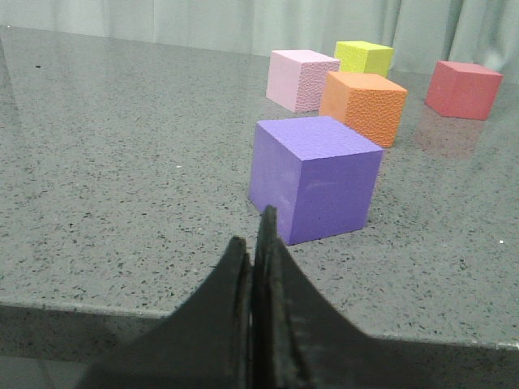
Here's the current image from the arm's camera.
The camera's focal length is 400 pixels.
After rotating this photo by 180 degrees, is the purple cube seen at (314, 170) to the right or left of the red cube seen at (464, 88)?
right
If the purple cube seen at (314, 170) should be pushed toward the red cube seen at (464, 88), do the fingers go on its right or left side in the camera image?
left
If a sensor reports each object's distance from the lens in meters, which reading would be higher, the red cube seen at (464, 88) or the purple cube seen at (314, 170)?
the red cube
